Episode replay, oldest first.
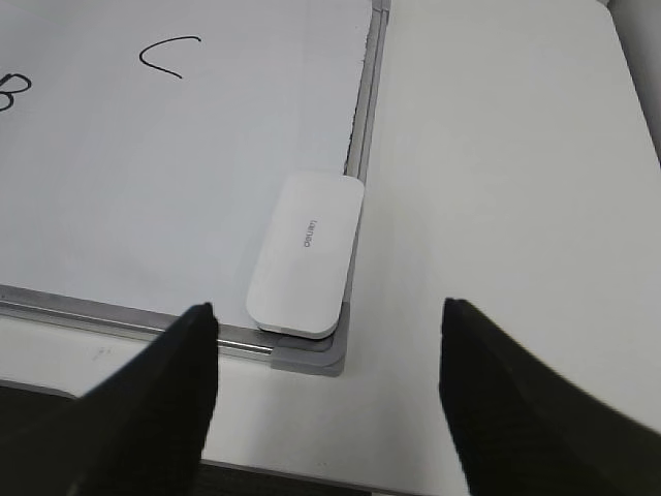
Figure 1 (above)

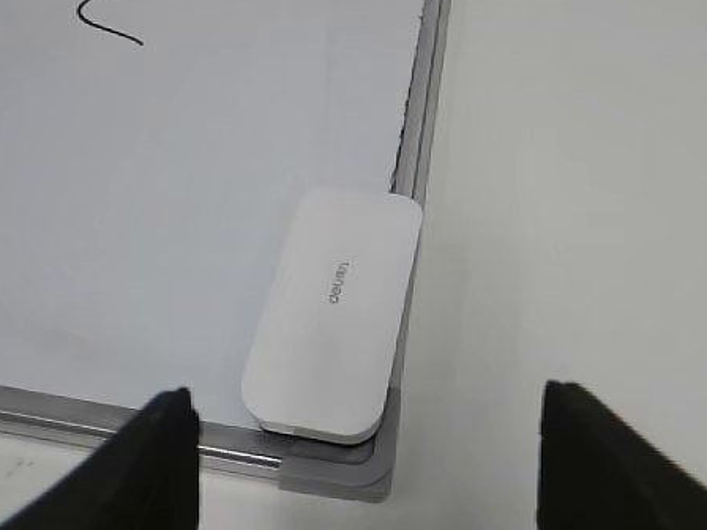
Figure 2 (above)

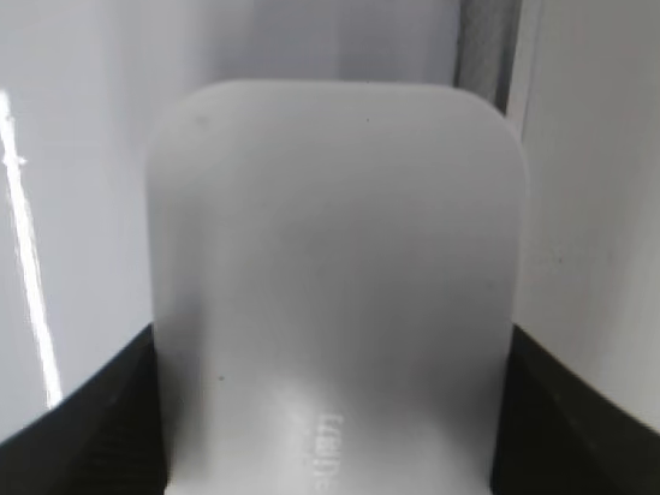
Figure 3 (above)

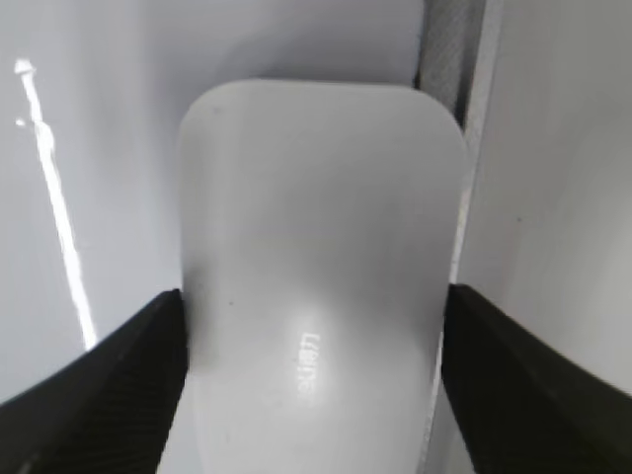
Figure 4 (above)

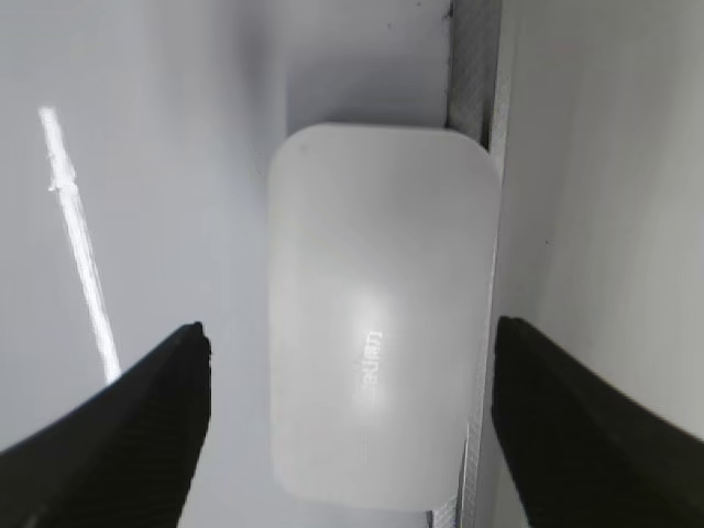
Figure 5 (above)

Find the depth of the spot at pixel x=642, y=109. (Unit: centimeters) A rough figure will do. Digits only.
17
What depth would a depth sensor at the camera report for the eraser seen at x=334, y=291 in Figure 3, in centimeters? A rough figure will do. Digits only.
10
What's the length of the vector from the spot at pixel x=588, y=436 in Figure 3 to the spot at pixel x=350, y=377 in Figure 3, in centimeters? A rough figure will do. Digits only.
4
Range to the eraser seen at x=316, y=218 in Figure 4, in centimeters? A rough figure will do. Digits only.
10
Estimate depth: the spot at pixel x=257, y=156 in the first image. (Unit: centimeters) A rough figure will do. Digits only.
43
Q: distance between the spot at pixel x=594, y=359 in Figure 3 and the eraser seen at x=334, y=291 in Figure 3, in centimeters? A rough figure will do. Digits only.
12
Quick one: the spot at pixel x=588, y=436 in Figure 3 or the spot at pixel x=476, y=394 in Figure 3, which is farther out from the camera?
spot at pixel x=476, y=394 in Figure 3
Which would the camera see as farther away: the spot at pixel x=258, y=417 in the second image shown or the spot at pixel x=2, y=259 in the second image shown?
spot at pixel x=2, y=259 in the second image shown
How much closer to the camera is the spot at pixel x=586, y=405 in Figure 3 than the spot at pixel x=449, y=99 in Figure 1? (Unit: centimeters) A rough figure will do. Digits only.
42
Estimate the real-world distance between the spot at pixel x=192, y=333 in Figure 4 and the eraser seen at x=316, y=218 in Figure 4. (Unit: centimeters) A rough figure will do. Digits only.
4
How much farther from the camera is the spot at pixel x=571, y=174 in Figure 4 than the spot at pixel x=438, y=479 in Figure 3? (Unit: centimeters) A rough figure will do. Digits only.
3
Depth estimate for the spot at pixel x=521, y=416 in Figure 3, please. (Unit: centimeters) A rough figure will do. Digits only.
9
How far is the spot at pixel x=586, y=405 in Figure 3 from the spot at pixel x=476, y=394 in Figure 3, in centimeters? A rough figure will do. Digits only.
2
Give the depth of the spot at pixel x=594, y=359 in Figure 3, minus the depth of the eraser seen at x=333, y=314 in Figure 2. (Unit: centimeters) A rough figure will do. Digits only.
-16
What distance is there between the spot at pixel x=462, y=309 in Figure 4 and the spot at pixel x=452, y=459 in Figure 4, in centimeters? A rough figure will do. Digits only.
12
